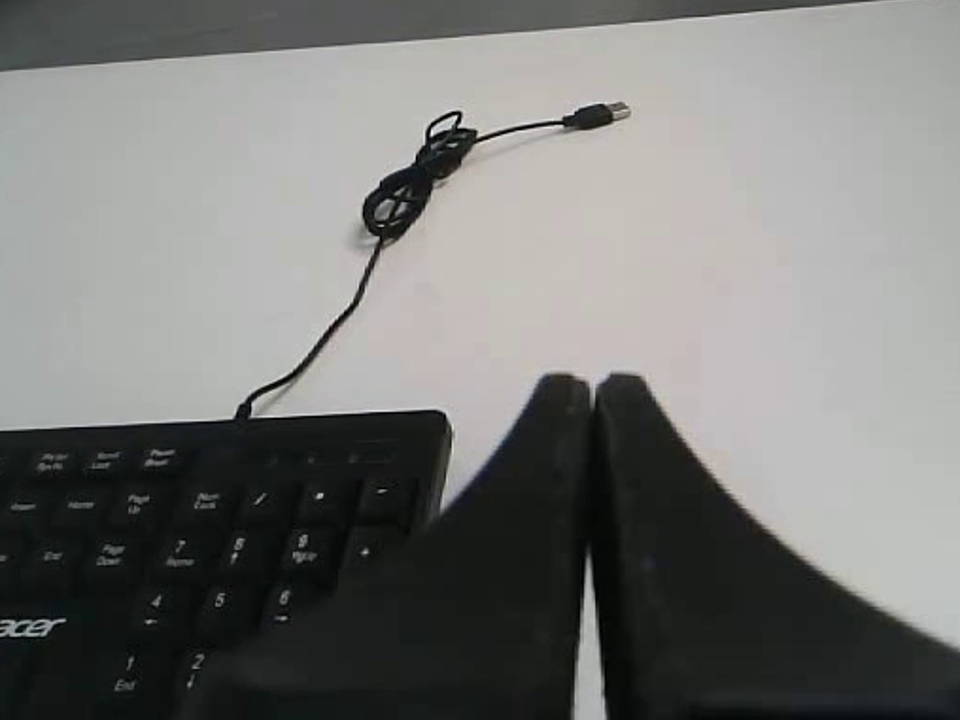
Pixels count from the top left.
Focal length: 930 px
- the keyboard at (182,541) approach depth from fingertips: 13 centimeters
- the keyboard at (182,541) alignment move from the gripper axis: Left: 12 centimeters; down: 11 centimeters
